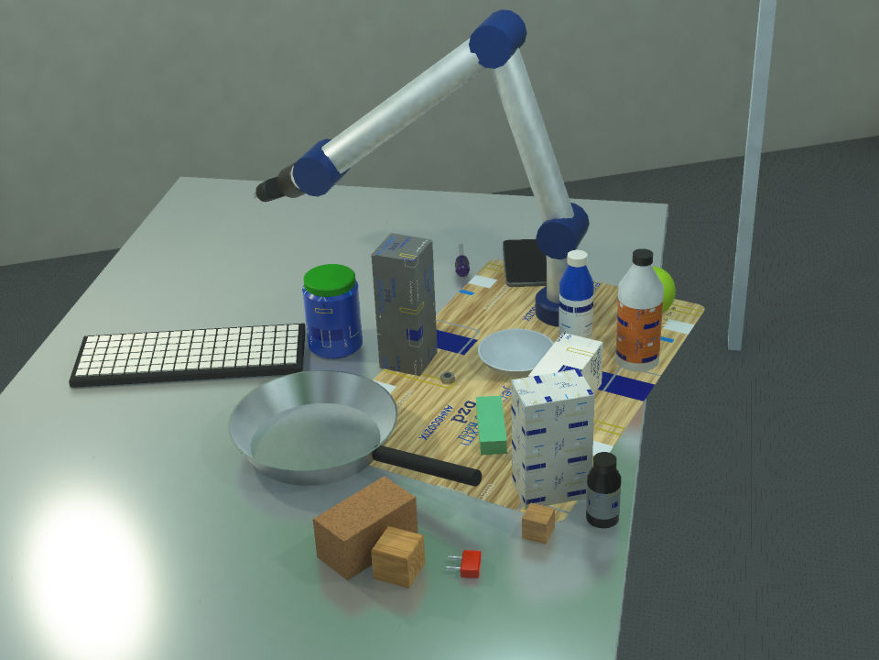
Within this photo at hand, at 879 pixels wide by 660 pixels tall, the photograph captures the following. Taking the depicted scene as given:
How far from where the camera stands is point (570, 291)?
199.2 centimetres

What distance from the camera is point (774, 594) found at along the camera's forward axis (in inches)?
110.73

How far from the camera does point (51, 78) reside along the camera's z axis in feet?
12.82

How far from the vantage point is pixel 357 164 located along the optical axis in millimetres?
4303

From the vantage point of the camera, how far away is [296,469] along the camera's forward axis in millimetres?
1759

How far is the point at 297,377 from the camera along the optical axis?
1953 millimetres

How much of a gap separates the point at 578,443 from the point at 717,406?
1777 millimetres

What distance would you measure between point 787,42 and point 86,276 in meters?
2.45

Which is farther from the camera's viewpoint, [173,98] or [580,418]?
[173,98]

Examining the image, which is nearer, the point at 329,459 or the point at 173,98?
the point at 329,459

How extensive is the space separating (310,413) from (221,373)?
18.0 cm

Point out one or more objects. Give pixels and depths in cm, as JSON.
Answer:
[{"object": "bottle", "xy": [576, 297], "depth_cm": 199.5}, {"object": "bowl", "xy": [514, 351], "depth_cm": 205.5}]

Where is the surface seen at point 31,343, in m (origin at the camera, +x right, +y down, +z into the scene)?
(-1.173, 0.038, 3.777)

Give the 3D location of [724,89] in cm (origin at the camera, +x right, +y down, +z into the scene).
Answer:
(97.8, -82.4, 450.3)

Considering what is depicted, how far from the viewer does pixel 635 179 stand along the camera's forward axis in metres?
4.53

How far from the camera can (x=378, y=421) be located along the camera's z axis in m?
1.91

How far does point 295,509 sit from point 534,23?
2776 millimetres
